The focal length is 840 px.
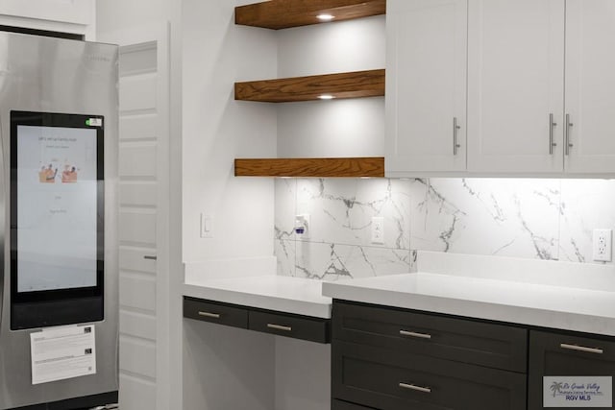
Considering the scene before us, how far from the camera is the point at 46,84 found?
2461 millimetres

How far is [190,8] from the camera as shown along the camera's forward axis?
418 centimetres

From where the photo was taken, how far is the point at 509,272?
3.58m

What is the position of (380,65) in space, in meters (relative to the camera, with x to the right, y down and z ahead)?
(0.35, -0.67, 4.07)

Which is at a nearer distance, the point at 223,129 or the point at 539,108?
the point at 539,108

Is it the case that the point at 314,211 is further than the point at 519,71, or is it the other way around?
the point at 314,211

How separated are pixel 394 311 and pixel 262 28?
1.94 meters

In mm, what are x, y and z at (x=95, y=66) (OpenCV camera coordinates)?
(-645, -421, 2564)

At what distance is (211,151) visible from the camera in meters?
4.29

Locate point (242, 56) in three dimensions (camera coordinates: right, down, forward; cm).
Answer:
(-34, -78, 443)

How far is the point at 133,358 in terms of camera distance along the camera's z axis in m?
4.58

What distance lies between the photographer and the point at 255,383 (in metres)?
4.52

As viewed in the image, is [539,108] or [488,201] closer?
[539,108]

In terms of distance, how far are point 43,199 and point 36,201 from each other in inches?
0.8

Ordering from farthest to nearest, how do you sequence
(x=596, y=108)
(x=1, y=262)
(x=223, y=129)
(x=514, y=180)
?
1. (x=223, y=129)
2. (x=514, y=180)
3. (x=596, y=108)
4. (x=1, y=262)

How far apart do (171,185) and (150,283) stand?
58 centimetres

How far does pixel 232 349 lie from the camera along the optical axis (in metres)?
4.41

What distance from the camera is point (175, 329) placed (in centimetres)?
426

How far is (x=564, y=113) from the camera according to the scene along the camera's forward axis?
3.06 meters

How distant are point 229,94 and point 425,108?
1.28m

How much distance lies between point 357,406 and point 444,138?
3.75 ft

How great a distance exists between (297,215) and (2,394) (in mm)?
2284

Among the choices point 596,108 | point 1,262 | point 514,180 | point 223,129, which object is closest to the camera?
point 1,262
